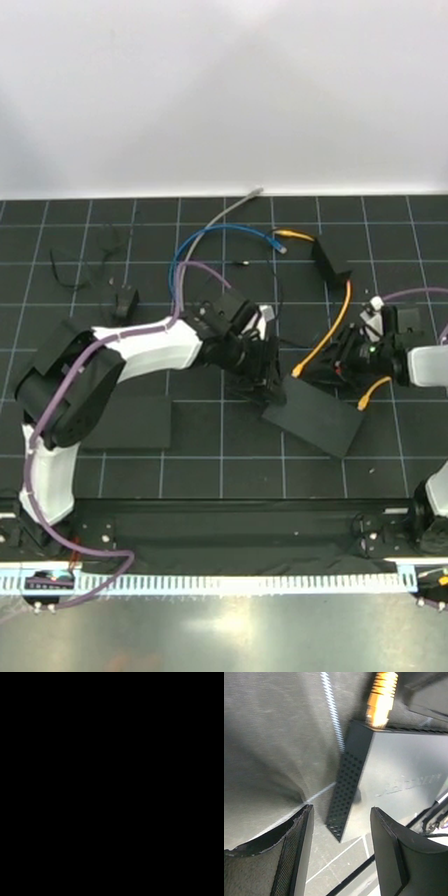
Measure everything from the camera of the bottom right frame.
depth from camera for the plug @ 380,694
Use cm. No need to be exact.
about 12 cm
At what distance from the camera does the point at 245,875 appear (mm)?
about 52 mm
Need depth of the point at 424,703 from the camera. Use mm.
about 121 mm
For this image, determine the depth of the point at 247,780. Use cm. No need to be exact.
about 12 cm
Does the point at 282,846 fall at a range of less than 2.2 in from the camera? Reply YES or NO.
NO
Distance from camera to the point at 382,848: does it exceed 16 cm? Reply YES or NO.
NO
